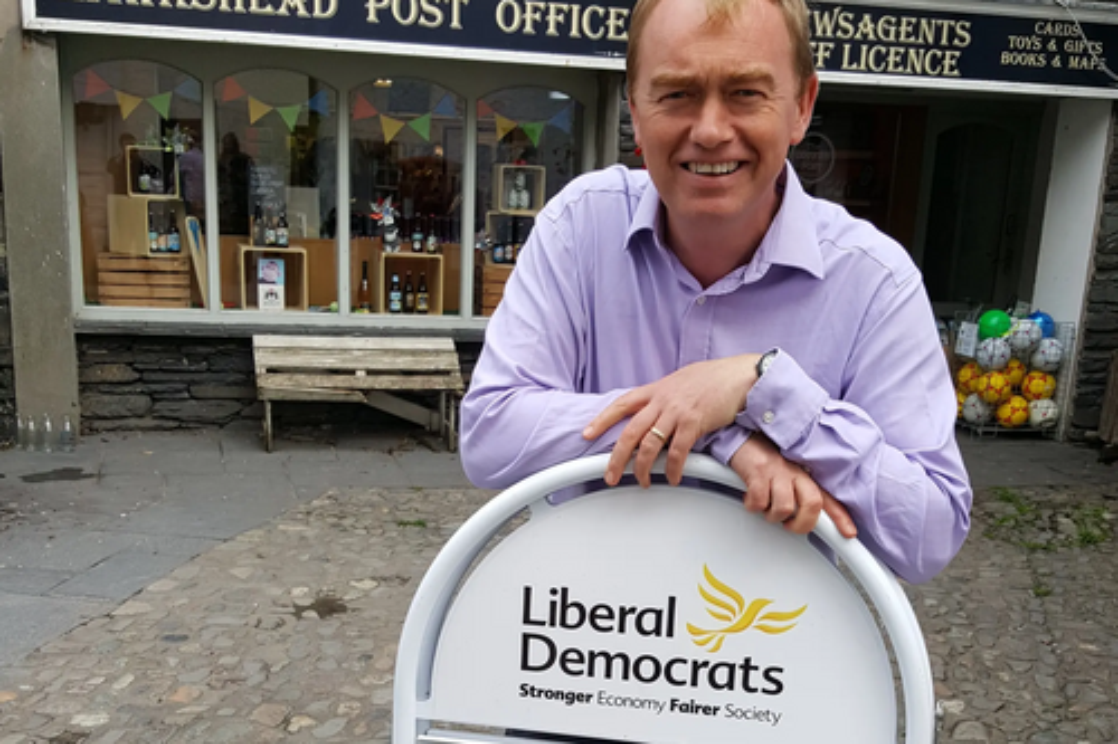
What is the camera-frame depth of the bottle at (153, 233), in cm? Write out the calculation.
Edges: (151, 211), (152, 252)
True span across the line of sight ≈ 28.0 cm
Apparent span = √((152 - 151)² + (252 - 211)²) = 41 px
Focal length ≈ 950 px
Distance = focal length · true span / apparent span = 950 · 28.0 / 41 = 648.8 cm
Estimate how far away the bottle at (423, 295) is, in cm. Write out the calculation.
Edges: (422, 272), (422, 313)
True span across the line of sight ≈ 30.3 cm
Apparent span = 313 - 272 = 41 px
Distance = focal length · true span / apparent span = 950 · 30.3 / 41 = 702.1 cm
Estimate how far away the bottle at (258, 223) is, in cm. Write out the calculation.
Edges: (258, 202), (258, 245)
True span across the line of sight ≈ 30.4 cm
Apparent span = 245 - 202 = 43 px
Distance = focal length · true span / apparent span = 950 · 30.4 / 43 = 671.6 cm
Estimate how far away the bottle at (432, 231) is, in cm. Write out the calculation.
Edges: (432, 215), (432, 253)
True span across the line of sight ≈ 27.6 cm
Apparent span = 253 - 215 = 38 px
Distance = focal length · true span / apparent span = 950 · 27.6 / 38 = 690.0 cm
